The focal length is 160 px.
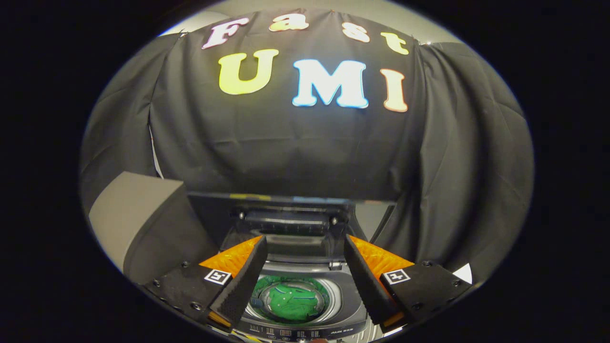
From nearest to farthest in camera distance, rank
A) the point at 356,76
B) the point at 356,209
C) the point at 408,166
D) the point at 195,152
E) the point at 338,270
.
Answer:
1. the point at 356,209
2. the point at 338,270
3. the point at 356,76
4. the point at 195,152
5. the point at 408,166

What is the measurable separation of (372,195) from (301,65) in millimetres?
943

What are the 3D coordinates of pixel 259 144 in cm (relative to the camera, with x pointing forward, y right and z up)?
(72.8, -24.9, 19.2)

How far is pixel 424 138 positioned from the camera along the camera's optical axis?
2.056 ft

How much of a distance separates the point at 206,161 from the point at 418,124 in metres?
1.22

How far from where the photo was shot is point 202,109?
23.54 inches

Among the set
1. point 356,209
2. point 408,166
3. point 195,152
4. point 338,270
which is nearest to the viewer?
point 356,209

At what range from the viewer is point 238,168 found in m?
0.78

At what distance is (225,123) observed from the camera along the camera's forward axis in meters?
0.66

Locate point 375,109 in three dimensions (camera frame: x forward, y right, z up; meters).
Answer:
(0.653, 0.327, 0.392)

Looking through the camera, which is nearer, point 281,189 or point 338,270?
point 338,270

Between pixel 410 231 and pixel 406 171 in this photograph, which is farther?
pixel 406 171

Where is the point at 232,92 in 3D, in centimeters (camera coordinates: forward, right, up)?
(59.6, -38.2, 49.1)

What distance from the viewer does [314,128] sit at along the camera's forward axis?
70.4 cm

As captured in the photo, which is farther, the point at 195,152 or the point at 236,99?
the point at 195,152

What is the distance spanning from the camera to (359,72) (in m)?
0.55

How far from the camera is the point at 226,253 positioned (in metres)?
0.10

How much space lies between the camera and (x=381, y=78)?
0.57 m

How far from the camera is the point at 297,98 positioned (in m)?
0.64

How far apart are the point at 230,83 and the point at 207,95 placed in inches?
5.66

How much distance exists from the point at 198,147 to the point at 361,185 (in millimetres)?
972

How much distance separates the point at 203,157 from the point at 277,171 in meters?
0.45

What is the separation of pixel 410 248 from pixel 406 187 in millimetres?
453
